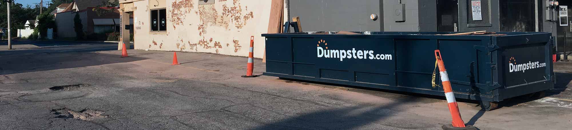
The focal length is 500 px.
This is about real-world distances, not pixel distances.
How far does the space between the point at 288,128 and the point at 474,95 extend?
303cm

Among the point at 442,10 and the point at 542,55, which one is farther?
the point at 442,10

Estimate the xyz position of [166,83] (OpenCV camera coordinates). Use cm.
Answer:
(-269, 40, 1119)

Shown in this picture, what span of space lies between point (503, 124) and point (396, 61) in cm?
245

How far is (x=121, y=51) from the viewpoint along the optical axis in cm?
2505

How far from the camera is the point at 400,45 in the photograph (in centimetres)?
844

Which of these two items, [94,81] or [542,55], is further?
[94,81]

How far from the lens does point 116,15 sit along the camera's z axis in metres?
66.4

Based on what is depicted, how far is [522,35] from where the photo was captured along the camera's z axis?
7.53 meters

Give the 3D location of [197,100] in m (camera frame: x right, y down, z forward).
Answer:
(-1.52, 0.60, 8.55)

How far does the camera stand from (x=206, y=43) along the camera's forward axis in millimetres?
22078

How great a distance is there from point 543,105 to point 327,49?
3.89 m

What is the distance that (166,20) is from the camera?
975 inches

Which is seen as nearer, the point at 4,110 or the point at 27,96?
the point at 4,110

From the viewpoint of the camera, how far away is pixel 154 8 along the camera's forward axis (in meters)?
25.4

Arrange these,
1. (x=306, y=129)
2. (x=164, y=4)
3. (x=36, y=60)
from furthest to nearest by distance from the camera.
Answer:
1. (x=164, y=4)
2. (x=36, y=60)
3. (x=306, y=129)

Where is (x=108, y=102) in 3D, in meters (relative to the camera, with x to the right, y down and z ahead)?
(-2.97, 0.63, 8.35)

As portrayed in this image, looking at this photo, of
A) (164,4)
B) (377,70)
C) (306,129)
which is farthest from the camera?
(164,4)

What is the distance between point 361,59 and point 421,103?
1501 mm

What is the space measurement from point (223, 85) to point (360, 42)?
320cm

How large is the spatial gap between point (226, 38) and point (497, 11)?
1059 centimetres

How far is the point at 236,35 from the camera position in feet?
65.6

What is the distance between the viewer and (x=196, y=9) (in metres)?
22.4
